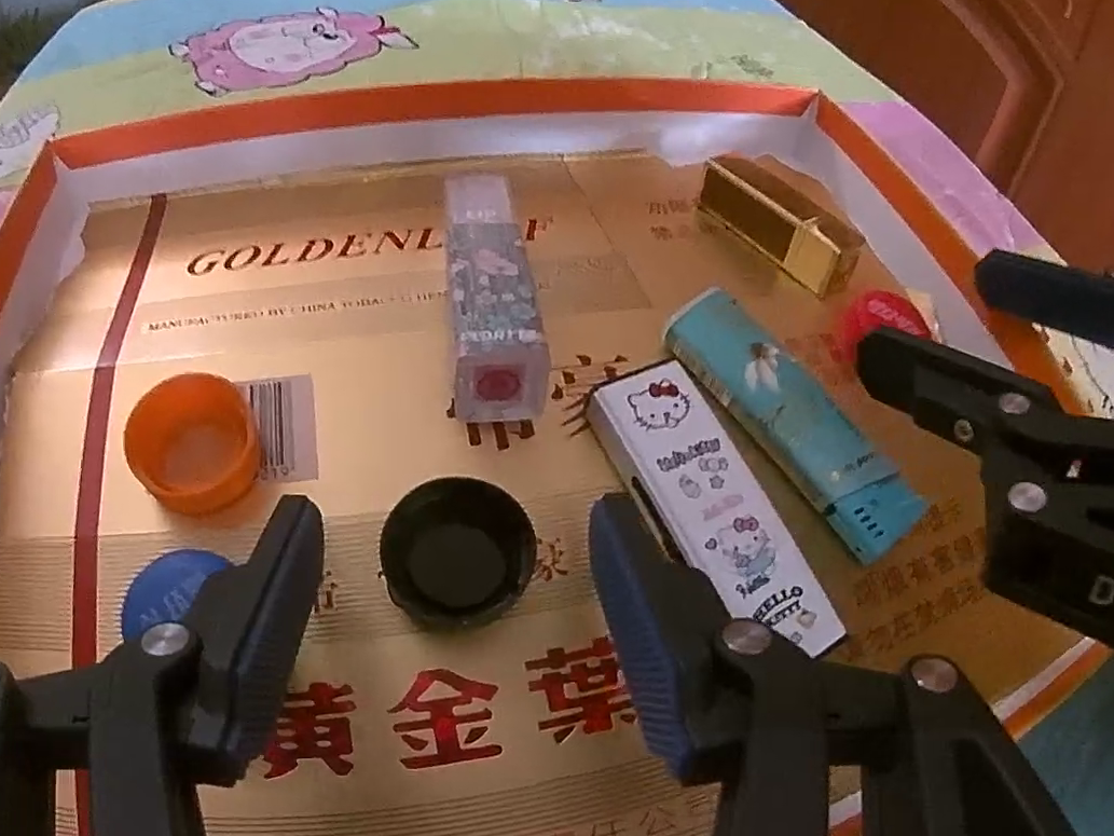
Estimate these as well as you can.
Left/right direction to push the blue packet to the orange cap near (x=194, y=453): left.
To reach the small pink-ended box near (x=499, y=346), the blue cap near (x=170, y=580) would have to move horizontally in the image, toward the right.
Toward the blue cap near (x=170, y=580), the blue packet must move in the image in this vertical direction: down.
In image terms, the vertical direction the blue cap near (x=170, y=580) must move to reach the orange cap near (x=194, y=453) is up.
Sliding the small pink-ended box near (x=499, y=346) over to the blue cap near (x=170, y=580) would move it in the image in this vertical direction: down.
